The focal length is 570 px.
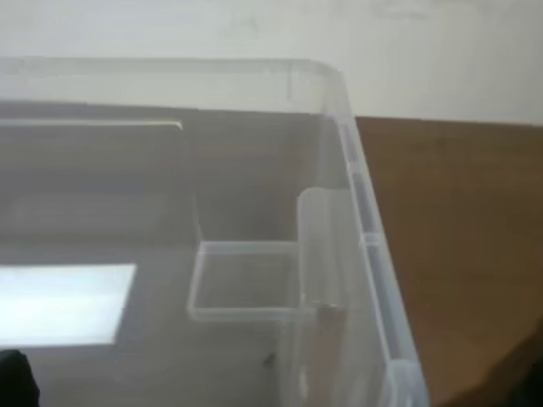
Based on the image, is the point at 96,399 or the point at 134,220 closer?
the point at 96,399

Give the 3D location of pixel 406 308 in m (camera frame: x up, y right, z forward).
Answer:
(-0.067, 0.086, 0.360)

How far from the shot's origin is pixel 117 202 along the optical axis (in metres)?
0.393

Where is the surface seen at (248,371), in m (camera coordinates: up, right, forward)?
(-0.091, -0.012, 0.315)

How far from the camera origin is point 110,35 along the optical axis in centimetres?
60.4

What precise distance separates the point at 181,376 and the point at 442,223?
0.238 metres

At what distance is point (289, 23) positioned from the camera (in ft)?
1.905

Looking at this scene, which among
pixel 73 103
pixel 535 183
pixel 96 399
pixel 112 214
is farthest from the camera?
pixel 535 183

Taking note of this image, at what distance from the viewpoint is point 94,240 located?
1.342 ft

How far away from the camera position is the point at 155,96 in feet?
1.159

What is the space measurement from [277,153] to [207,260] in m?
0.091

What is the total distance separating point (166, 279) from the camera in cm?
37.9

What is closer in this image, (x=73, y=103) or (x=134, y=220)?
(x=73, y=103)

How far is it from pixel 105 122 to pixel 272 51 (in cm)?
28.1

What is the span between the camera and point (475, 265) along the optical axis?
0.396 meters

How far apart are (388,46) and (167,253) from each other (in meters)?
0.334

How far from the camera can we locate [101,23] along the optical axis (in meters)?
0.598

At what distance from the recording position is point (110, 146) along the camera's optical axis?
37.1 centimetres

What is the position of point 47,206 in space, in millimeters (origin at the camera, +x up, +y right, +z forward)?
(-1, -152, 396)

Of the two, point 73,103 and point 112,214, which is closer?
point 73,103

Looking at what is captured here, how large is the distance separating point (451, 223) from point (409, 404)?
1.089 feet

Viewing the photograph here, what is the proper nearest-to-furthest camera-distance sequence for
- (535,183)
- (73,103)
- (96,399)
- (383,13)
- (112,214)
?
(96,399) → (73,103) → (112,214) → (535,183) → (383,13)

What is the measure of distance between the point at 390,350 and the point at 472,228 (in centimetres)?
31.8
